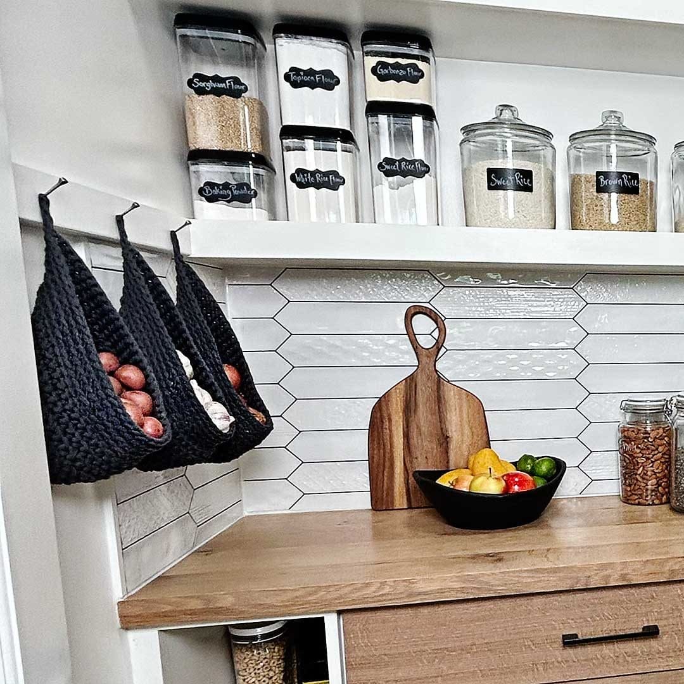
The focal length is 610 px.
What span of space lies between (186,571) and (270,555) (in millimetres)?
168

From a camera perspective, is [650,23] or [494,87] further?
[494,87]

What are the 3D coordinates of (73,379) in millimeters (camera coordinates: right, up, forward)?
(-354, -50, 799)

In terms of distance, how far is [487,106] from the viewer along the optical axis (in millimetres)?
1526

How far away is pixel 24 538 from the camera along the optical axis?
2.42 ft

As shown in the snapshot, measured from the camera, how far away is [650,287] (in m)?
1.63

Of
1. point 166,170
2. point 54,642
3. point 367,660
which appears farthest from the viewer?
point 166,170

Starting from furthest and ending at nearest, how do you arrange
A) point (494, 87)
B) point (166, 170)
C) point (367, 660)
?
point (494, 87) > point (166, 170) > point (367, 660)

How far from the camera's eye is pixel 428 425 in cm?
151

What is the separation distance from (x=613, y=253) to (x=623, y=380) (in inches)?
17.4

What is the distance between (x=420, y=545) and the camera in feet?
4.02

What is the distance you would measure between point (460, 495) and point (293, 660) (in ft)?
1.59

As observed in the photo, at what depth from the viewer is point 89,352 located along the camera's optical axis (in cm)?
81

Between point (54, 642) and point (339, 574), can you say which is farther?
point (339, 574)

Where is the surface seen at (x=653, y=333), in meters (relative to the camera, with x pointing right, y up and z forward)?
(0.84, 0.02, 1.64)

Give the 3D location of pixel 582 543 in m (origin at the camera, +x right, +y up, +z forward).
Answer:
(0.48, -0.40, 1.21)

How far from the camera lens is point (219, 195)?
50.3 inches

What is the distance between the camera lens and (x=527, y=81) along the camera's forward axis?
5.03 ft

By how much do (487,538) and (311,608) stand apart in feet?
1.37

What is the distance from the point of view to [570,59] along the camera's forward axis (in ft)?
4.85

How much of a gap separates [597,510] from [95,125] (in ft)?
4.48

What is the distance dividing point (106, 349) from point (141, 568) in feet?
1.49
